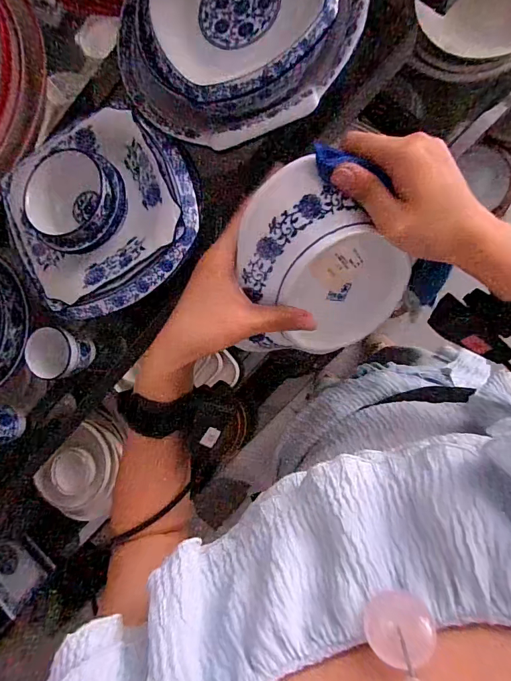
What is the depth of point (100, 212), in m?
0.444
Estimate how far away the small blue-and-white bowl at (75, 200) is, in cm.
44.4
